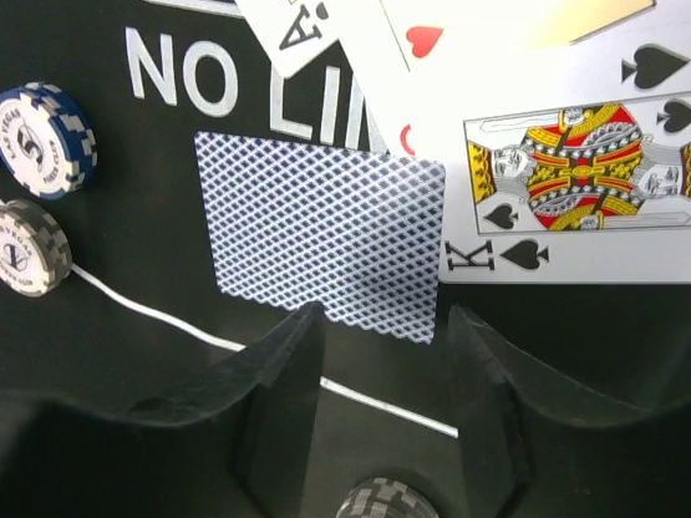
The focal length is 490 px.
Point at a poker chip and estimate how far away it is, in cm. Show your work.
Location: (34, 245)
Opposite edges: (36, 206), (36, 295)
Size in the image = 295 - 206 = 89 px
Physical size ≈ 3.9 cm
Distance from the camera = focal length * physical size / size in the image = 490 * 3.9 / 89 = 21.5 cm
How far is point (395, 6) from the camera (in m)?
0.125
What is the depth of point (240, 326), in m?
0.195
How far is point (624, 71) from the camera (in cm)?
11.3
